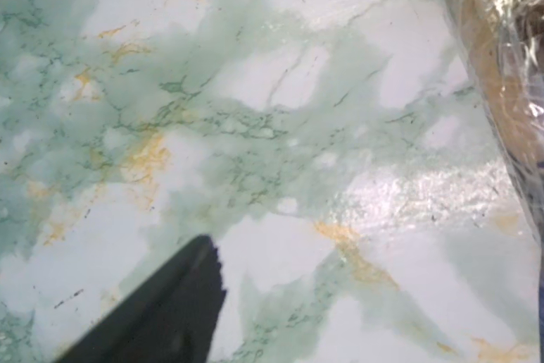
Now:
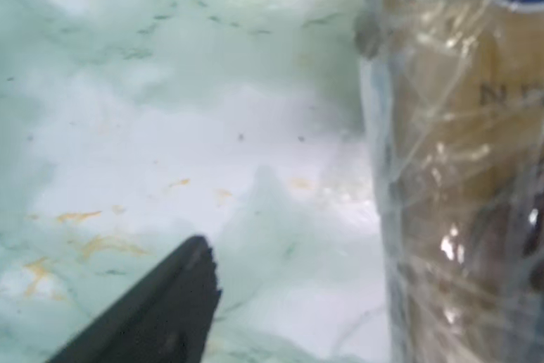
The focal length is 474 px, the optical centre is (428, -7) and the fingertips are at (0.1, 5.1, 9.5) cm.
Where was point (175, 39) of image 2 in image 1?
out of view
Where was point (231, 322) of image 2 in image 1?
[204, 94]
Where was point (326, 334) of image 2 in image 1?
[262, 92]
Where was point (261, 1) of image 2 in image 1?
out of view
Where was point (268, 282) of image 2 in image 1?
[227, 59]
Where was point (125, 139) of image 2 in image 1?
out of view
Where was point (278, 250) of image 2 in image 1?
[232, 34]
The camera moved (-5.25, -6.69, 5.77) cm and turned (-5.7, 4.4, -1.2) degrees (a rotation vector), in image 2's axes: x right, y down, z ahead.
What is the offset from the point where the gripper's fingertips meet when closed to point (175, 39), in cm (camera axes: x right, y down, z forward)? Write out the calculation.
Same point in image 1: out of view, so can't triangulate
Estimated depth ~ 11.8 cm
Right of the camera = (x - centre x) * depth / focal length = (175 - 428) * 11.8 / 474 = -6.3 cm
Down from the camera = (y - centre y) * depth / focal length = (39 - (-7)) * 11.8 / 474 = 1.1 cm
From the fingertips = (right, down, depth) - fingertips = (-6.3, 1.1, 11.8) - (0.1, 5.1, 9.5) = (-6.4, -4.0, 2.3) cm
Between the fingers? no
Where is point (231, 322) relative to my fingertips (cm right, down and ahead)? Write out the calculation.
Same point in image 1: (204, 94)
Lens distortion: small
Corrected for the turn = (204, 94) rotated by (5.7, -4.4, 1.2) degrees = (160, 43)
Disparity in y = 43 - 322 = -279 px
Pixels from centre = 43 - (-7) = 50 px
Depth = (focal length * move down - pixels from centre * move ahead) / disparity = (474 * (-6.69) - 50 * 5.77) / (-279) = (-3171.06 - 288.5) / (-279) = -3459.56 / (-279) = 12.4 cm
Right of the camera ~ -5.2 cm
Down from the camera ~ 8.1 cm
From the fingertips = (right, down, depth) - fingertips = (-5.2, 8.1, 12.4) - (0.1, 5.1, 9.5) = (-5.3, 3.0, 2.9) cm
Between the fingers? no
